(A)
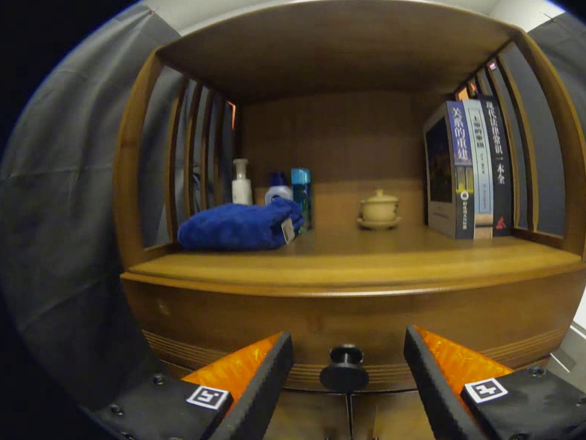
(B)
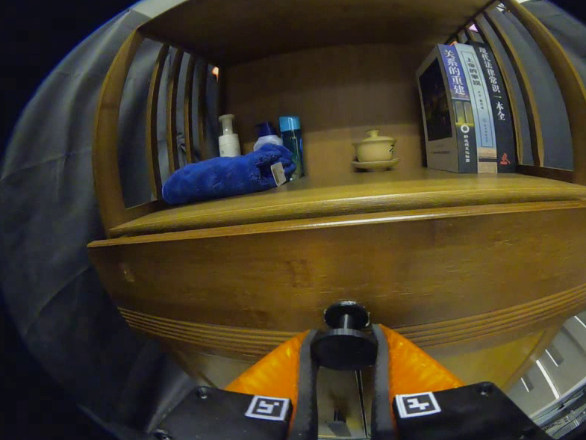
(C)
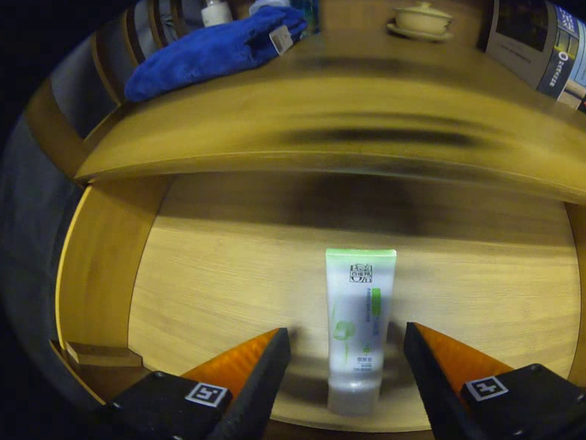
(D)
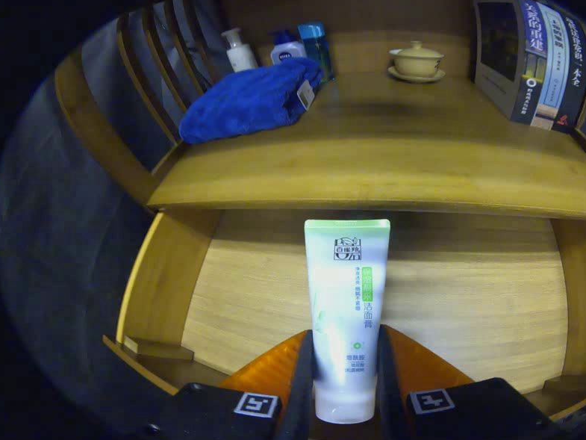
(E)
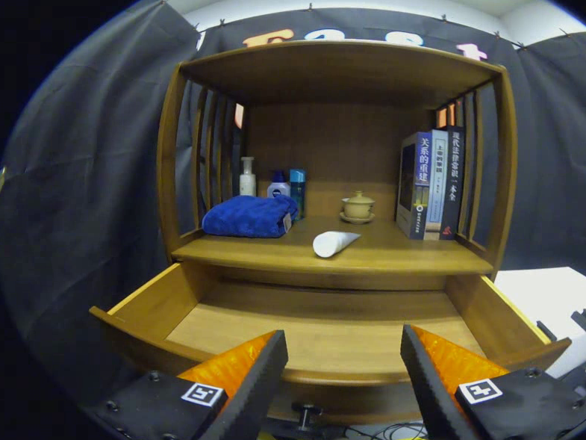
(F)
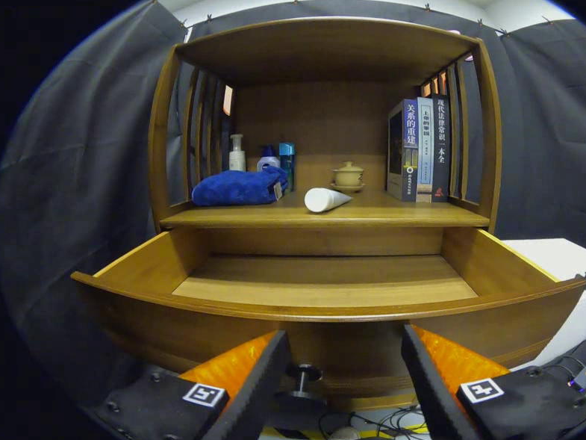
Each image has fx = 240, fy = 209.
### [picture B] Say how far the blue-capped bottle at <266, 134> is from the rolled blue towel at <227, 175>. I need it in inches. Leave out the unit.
8.8

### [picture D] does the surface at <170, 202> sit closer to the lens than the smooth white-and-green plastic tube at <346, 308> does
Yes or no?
no

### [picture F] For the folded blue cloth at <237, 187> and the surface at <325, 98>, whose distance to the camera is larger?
surface at <325, 98>

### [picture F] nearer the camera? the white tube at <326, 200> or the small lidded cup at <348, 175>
white tube

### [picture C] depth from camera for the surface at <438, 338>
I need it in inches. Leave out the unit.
4.0

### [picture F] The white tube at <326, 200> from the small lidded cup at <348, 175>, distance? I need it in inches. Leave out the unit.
9.9

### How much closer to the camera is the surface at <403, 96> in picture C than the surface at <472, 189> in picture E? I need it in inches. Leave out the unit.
10.1

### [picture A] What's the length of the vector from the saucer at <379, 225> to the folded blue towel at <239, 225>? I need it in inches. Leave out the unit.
10.1

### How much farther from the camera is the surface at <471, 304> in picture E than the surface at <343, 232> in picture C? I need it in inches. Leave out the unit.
3.9

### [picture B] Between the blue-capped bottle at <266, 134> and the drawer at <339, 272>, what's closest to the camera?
drawer

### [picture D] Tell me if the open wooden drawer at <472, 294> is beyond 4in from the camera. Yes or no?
yes

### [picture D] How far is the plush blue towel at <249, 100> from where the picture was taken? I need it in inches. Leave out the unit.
9.6

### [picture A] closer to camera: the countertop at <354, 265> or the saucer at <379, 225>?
countertop

